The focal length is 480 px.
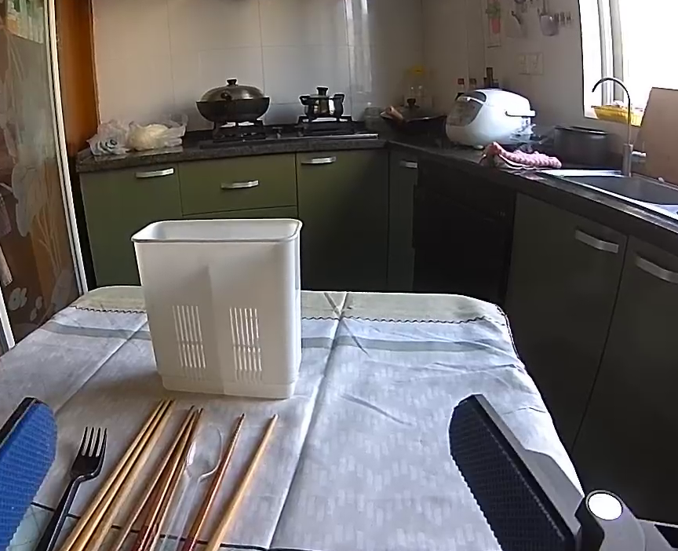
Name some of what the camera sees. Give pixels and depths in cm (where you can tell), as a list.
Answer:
- white plastic utensil holder (224,308): 40.7 cm
- clear plastic spoon (200,465)
- black plastic fork (67,500): 29.3 cm

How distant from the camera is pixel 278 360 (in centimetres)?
42.6

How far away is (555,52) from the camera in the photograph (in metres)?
1.611

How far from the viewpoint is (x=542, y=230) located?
110.4cm

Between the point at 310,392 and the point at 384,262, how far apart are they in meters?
1.760

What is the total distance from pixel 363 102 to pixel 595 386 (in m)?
1.923

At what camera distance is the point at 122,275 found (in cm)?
188.0

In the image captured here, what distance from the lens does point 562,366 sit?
107.1 cm

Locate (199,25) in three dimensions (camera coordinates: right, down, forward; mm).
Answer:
(-639, -1239, 2086)

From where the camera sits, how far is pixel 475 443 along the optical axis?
0.346 ft

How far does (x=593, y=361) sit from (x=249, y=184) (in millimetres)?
1424

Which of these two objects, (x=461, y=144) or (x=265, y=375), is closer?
(x=265, y=375)

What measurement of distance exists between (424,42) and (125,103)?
1610 mm

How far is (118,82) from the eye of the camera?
2061 mm

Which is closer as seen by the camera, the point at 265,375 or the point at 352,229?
the point at 265,375

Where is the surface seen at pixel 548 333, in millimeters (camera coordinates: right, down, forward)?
(527, 142, 1123)

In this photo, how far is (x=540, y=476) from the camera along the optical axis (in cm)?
8.4

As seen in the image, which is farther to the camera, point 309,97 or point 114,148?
point 309,97
